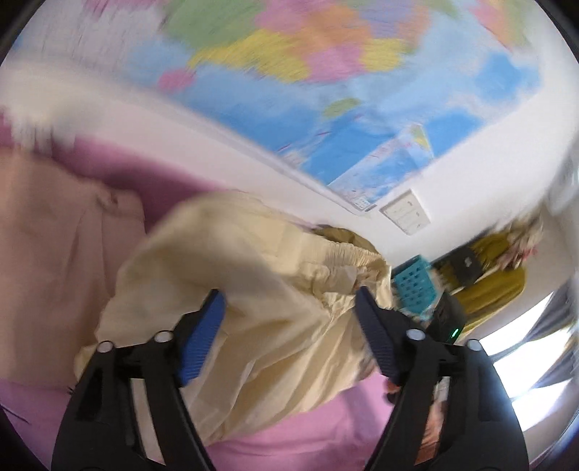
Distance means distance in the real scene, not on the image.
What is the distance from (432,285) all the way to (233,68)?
97.7cm

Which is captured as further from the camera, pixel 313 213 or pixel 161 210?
pixel 313 213

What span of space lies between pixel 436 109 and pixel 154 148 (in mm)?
360

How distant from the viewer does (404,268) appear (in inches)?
36.23

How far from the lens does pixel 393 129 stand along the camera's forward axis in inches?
9.79

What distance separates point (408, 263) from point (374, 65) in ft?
2.991

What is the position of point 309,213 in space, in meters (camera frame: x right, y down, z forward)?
(0.033, -0.037, 0.380)

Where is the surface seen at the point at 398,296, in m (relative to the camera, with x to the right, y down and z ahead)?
(0.488, 0.275, 0.902)

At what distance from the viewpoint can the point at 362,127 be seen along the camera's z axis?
24.0cm

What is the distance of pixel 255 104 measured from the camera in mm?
191

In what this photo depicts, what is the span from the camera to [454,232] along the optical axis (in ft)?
2.390

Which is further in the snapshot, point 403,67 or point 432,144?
point 432,144

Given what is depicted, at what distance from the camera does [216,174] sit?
0.258 meters

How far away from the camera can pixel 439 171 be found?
0.353 m

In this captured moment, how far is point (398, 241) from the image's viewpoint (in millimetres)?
625

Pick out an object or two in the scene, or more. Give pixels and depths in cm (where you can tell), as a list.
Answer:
- trousers (253, 290)
- pink sheet (308, 427): 26.9 cm
- teal basket (415, 286): 84.7 cm

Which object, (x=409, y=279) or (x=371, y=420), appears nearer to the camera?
(x=371, y=420)

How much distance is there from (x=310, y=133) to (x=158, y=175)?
188 mm
